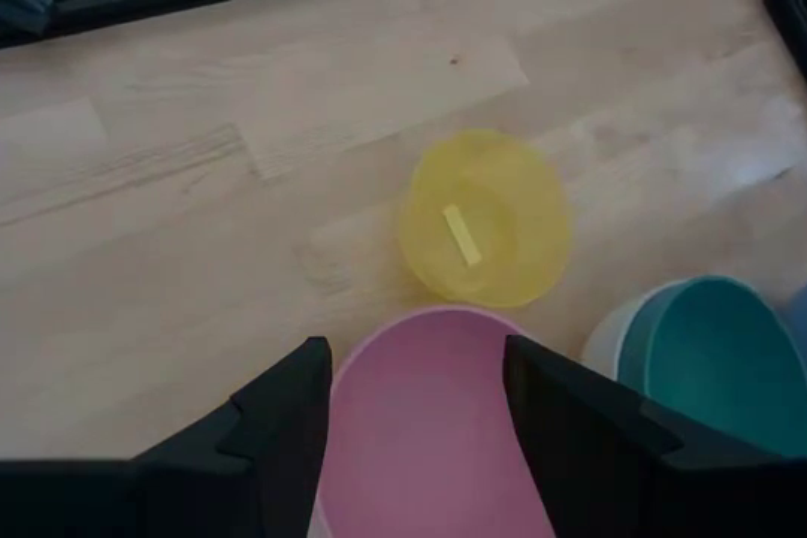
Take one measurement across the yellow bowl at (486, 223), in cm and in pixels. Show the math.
Actual size: about 12.3 cm
Edges: (408, 194), (570, 247)
Size in pixels = sqrt((570 - 408)^2 + (247 - 194)^2) = 170 px
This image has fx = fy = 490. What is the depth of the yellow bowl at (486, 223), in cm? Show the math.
Distance = focal length * actual size / size in pixels = 490 * 12.3 / 170 = 35.5 cm
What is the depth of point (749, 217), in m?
0.456
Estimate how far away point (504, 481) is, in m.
0.325
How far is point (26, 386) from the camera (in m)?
0.251
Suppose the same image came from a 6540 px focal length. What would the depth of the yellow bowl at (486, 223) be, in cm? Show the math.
Distance = focal length * actual size / size in pixels = 6540 * 12.3 / 170 = 473.2 cm
